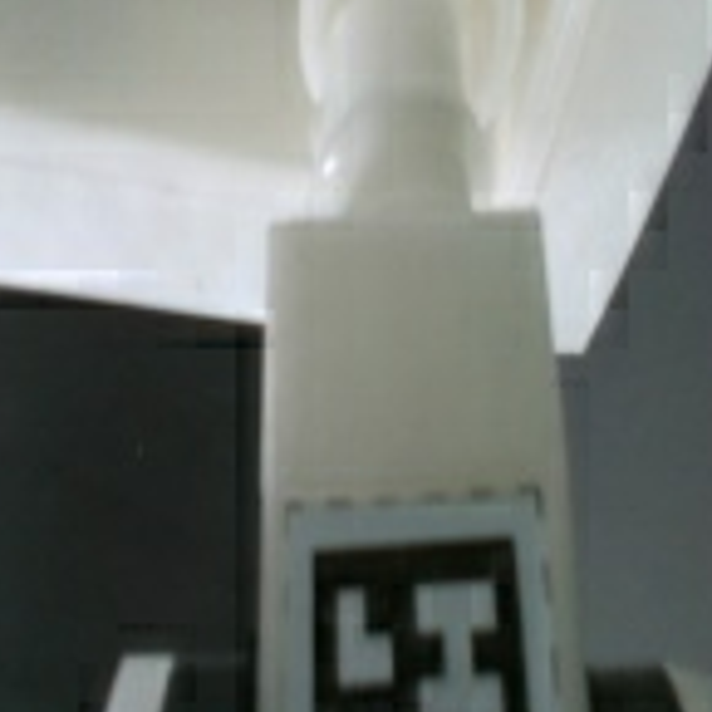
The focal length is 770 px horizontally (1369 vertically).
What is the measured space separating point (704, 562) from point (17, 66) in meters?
0.234

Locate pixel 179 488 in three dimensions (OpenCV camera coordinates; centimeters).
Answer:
(-5.4, 2.3, 23.8)

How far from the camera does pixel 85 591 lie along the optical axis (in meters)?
0.271

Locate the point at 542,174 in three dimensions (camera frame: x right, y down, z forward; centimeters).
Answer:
(3.2, -1.7, 13.0)

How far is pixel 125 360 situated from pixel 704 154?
0.145 m

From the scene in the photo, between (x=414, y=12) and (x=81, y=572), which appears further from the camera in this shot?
(x=81, y=572)

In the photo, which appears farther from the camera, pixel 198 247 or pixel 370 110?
pixel 198 247

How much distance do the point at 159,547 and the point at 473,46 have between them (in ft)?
0.614

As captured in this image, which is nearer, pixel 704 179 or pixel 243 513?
pixel 704 179

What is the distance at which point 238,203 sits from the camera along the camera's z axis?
0.130 m

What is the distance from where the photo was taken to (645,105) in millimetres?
123

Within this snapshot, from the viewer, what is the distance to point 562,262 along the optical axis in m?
0.142

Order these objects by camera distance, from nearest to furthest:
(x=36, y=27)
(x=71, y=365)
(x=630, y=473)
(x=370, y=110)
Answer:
(x=370, y=110)
(x=36, y=27)
(x=71, y=365)
(x=630, y=473)

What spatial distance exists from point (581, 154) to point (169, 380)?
12.2 centimetres

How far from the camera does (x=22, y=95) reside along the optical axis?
0.123 m

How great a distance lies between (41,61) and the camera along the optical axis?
0.409ft

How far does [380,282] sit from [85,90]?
2.64 inches

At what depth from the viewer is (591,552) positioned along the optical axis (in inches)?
10.32

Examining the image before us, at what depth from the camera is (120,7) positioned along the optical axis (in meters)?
0.131

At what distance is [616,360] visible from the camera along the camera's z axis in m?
0.209

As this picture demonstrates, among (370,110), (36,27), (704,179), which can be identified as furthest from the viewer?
(704,179)

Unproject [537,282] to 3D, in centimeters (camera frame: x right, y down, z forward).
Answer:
(1.9, -0.4, 8.1)
